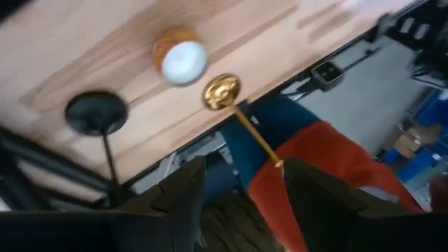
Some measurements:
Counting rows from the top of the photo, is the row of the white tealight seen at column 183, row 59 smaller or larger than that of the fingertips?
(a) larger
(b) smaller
b
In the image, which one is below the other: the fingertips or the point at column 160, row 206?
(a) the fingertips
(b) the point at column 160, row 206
b
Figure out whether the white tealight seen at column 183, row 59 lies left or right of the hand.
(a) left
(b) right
a
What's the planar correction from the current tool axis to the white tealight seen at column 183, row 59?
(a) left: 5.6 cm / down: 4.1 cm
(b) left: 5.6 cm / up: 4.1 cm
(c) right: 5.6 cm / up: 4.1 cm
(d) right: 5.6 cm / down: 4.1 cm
b
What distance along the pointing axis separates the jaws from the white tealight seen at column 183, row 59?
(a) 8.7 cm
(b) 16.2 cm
b
